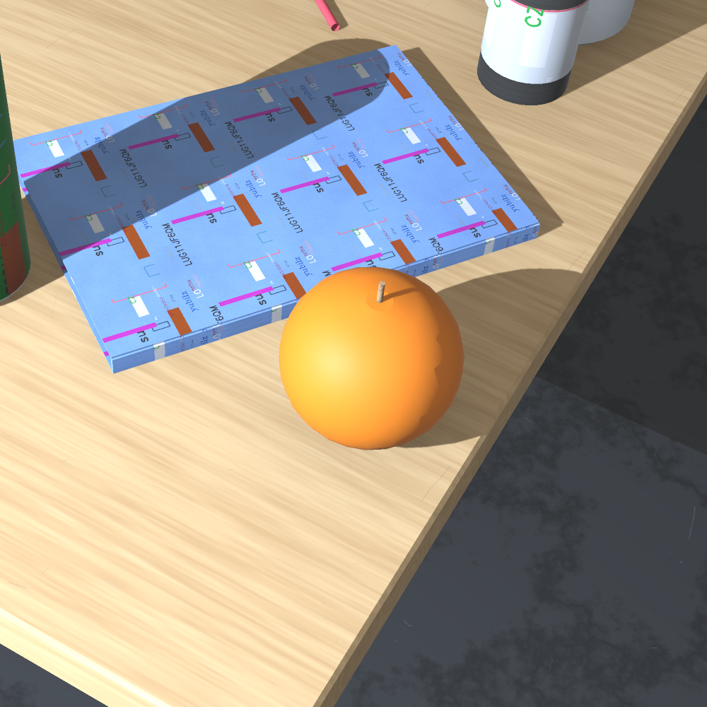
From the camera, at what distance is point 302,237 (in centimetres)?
63.9

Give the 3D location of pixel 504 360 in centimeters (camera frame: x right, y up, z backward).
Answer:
(6.9, -0.3, -61.3)

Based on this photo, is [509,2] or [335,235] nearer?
[335,235]

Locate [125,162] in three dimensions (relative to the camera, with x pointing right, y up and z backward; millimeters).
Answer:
(-113, 95, -662)

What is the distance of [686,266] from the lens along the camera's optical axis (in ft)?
5.86

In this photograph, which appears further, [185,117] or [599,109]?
[599,109]

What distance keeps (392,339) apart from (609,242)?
204mm

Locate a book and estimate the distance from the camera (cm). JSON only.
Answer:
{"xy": [260, 200], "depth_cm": 65.3}

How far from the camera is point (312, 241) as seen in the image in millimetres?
638

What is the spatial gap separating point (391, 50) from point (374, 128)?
0.07 metres

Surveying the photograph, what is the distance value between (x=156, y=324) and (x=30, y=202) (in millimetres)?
109

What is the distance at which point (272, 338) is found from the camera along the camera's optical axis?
24.03 inches

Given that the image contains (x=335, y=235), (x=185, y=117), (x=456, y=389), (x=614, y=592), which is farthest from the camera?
(x=614, y=592)

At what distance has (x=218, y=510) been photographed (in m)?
0.55

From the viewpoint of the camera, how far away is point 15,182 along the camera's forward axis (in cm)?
57.4

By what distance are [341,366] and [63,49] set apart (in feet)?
1.02

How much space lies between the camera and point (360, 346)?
52.4cm

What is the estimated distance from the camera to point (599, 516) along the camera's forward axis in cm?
151.3
